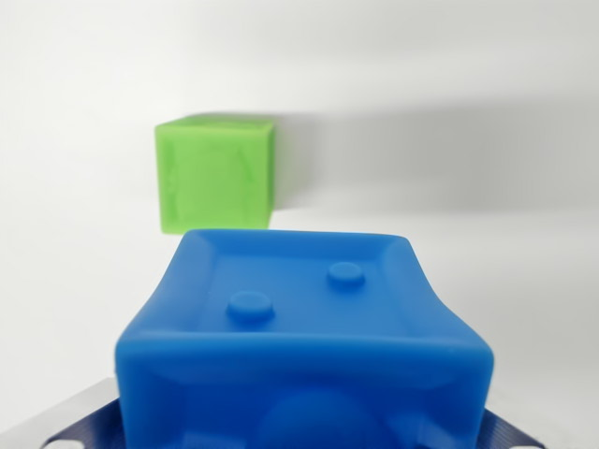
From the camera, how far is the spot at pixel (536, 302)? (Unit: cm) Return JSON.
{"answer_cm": 30.9}

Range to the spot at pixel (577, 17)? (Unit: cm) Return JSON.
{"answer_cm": 25.9}

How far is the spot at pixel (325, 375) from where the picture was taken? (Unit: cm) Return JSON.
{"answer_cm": 7.2}

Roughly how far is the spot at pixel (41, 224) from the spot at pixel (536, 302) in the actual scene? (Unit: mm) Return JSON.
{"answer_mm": 318}

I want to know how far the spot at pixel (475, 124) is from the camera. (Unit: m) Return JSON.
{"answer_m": 0.277}

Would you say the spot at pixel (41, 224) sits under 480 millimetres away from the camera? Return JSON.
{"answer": true}

